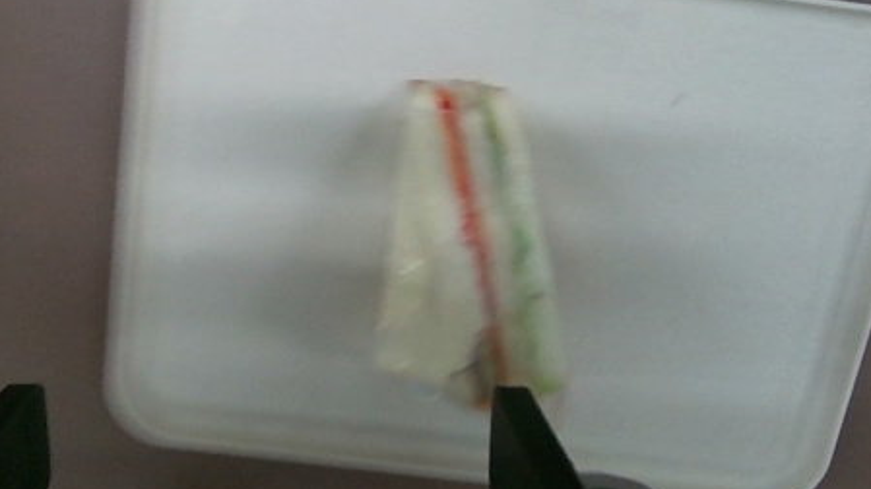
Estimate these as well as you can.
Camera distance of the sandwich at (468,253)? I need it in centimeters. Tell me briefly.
The z-distance from the camera to the sandwich at (468,253) is 37.3cm.
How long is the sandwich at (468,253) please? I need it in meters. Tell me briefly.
In the real world, the longest dimension of the sandwich at (468,253) is about 0.167m.
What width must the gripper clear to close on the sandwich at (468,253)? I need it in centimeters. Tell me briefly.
The real width of the sandwich at (468,253) is roughly 7.8cm.
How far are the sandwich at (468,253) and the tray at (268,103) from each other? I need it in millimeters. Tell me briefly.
A string stretched from the sandwich at (468,253) to the tray at (268,103) would measure 123mm.
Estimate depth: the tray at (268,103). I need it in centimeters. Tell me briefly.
The z-distance from the camera to the tray at (268,103) is 36.0cm.
